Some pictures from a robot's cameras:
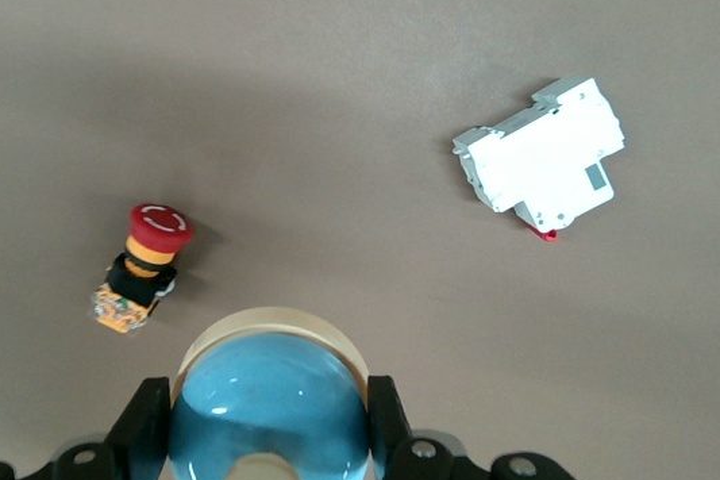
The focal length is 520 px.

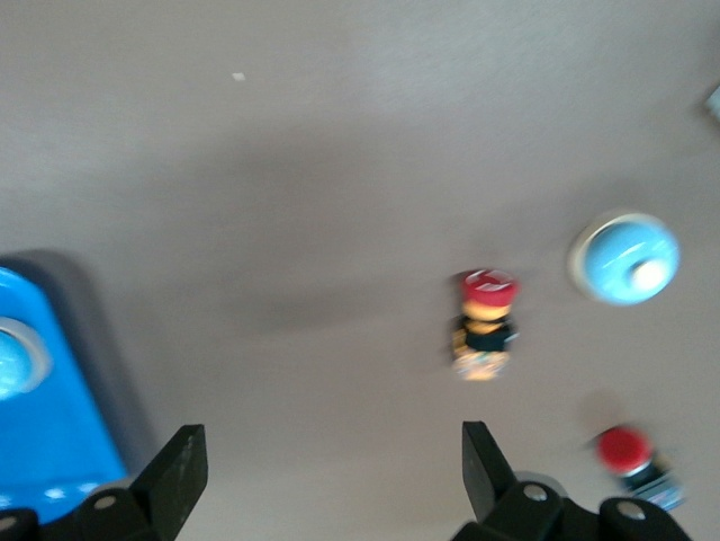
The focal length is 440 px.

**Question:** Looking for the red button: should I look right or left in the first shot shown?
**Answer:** left

